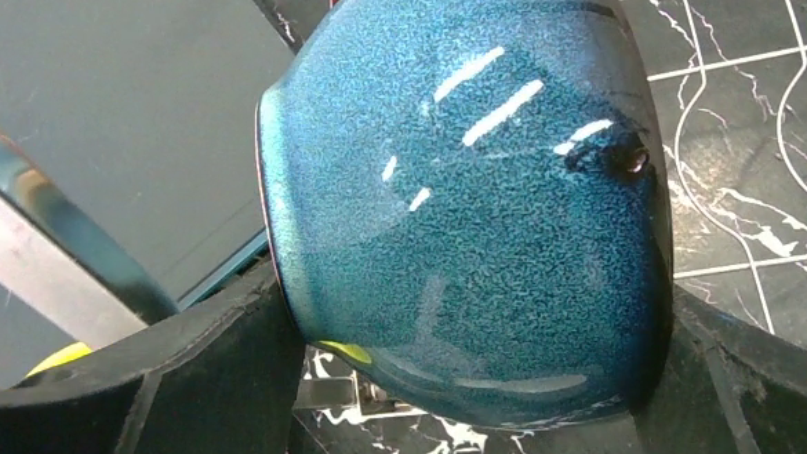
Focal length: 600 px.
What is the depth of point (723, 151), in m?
0.28
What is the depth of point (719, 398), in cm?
8.5
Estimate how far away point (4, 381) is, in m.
0.28
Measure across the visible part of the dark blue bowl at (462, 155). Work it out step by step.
True size: about 6.9 cm
Opposite edges: (268, 221), (660, 150)
Size in the image = sqrt((660 - 268)^2 + (221 - 150)^2) = 398 px
